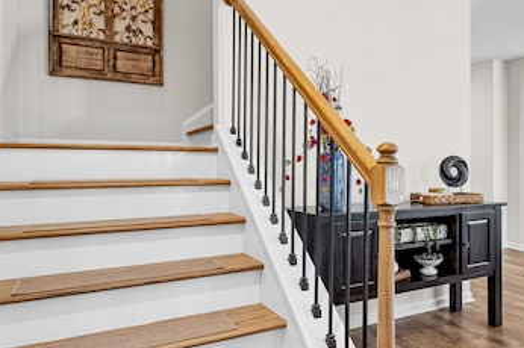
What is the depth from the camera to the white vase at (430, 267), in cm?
298.0
